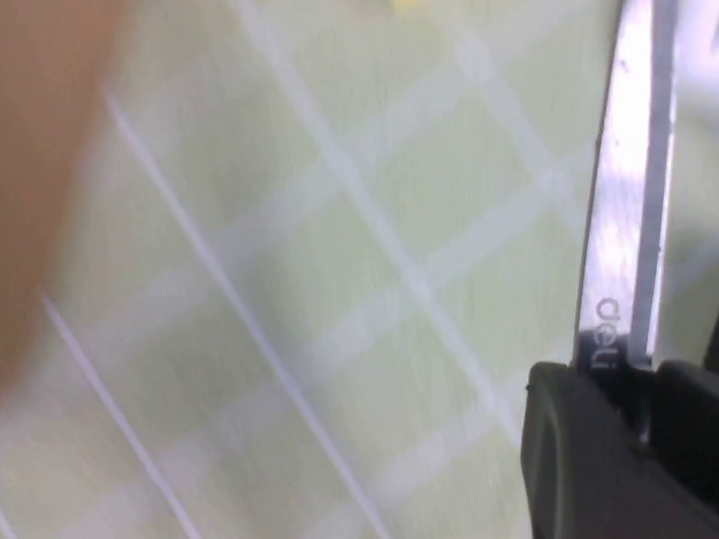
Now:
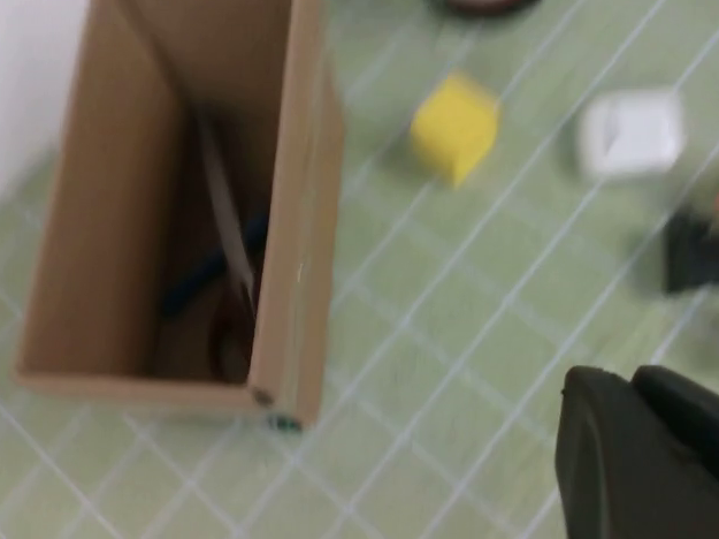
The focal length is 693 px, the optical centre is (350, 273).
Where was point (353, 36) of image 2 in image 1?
out of view
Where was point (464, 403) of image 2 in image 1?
[217, 463]
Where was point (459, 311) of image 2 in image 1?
[262, 297]
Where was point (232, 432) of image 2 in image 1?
out of view
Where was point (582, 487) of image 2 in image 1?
on the gripper
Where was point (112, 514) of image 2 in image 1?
out of view
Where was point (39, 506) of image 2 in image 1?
out of view
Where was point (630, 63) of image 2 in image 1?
out of view
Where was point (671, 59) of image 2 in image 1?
out of view
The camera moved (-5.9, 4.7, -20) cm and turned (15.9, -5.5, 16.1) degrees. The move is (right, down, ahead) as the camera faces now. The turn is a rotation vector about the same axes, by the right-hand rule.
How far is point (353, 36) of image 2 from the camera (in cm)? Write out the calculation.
Same point in image 1: out of view, so can't triangulate
Depth ≈ 47.8 cm
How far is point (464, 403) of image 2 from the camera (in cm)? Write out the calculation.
Same point in image 1: (217, 463)
Lens distortion: small
With the camera's turn undone = (217, 463) rotated by (-15.9, 5.5, -16.1) degrees = (365, 713)
Shift in y = 713 - 403 = 310 px
Pixels from centre = 713 - 273 = 440 px
Depth = (focal length × move down - pixels from centre × move ahead) / shift = (693 × 4.7 - 440 × (-20)) / 310 = (3257.1 - (-8800)) / 310 = 12057.1 / 310 = 38.9 cm
